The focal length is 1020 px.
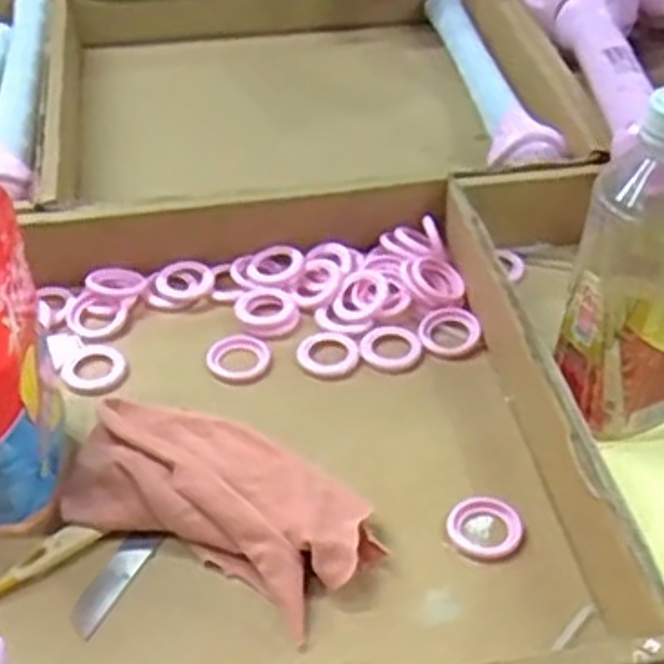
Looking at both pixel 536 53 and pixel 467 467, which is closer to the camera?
pixel 467 467

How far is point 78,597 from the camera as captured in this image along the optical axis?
0.48m

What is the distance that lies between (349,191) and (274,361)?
128 mm

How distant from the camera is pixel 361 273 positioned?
2.134 feet

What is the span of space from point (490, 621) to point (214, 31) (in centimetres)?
61.1

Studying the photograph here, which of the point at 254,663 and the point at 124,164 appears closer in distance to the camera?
the point at 254,663

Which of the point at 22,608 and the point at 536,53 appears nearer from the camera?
the point at 22,608

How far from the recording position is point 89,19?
899 mm

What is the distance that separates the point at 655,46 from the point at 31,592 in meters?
0.72

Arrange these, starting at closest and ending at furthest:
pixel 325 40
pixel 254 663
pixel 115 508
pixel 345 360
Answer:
pixel 254 663 → pixel 115 508 → pixel 345 360 → pixel 325 40

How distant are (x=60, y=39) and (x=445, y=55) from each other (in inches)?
12.45

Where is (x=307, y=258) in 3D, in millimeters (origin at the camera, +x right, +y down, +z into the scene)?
(-16, -47, 669)

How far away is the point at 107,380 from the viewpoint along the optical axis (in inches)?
23.59

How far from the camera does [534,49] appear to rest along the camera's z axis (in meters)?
0.81

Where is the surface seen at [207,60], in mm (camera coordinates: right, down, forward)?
(-103, -224, 871)

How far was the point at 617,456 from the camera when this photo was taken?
556mm

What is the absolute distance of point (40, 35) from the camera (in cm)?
84.7

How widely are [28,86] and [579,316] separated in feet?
1.54

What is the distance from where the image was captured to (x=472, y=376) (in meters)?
0.61

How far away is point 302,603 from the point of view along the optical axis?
1.544 feet

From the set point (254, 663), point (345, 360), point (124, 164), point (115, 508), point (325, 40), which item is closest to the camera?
point (254, 663)

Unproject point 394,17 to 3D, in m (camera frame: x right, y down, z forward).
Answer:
(0.056, -0.281, 0.946)

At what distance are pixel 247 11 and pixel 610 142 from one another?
1.189 ft
